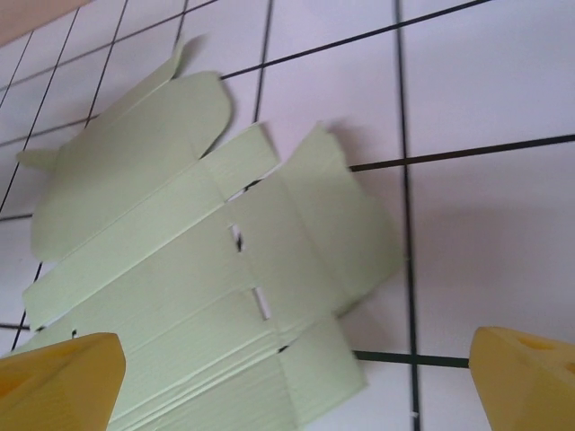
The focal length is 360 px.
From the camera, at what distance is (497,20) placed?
198 mm

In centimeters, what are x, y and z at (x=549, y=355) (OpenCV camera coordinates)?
(5.4, 2.8, 7.2)

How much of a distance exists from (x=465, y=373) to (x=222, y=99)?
0.783 ft

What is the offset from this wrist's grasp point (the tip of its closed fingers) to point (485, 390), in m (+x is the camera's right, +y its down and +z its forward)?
(0.047, 0.008, -0.006)

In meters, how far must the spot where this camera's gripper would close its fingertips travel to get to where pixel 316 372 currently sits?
0.090

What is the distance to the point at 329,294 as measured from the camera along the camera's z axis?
184 millimetres

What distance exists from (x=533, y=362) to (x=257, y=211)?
17.0 centimetres

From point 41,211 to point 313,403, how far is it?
0.306 m

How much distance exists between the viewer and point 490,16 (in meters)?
0.201

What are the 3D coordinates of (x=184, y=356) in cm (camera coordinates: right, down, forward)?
(-6.0, 8.1, 20.8)

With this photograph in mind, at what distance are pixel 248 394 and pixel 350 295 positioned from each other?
0.074 meters

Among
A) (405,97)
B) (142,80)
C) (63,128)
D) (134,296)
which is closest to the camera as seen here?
(405,97)

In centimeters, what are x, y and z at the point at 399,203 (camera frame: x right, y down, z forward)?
(5.9, -0.8, 18.5)

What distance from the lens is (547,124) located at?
16.8cm

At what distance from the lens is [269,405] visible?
0.579 ft

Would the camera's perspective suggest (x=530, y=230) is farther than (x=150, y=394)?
No

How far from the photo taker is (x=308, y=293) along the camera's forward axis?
0.189 meters

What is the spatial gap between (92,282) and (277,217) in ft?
0.515

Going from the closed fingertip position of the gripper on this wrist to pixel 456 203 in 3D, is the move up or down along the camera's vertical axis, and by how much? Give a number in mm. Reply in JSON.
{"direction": "up", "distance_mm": 42}

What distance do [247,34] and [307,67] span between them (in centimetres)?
7.8

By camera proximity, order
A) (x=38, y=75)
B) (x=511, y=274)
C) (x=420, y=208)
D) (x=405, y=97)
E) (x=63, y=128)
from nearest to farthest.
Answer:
1. (x=511, y=274)
2. (x=420, y=208)
3. (x=405, y=97)
4. (x=63, y=128)
5. (x=38, y=75)

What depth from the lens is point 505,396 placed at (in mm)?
80

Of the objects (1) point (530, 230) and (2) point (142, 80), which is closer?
(1) point (530, 230)

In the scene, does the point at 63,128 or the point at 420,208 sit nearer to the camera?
the point at 420,208

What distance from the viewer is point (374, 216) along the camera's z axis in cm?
18.9

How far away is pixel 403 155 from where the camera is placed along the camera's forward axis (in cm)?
19.4

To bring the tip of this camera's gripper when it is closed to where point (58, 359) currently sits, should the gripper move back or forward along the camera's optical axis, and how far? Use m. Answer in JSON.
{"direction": "back", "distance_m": 0.017}
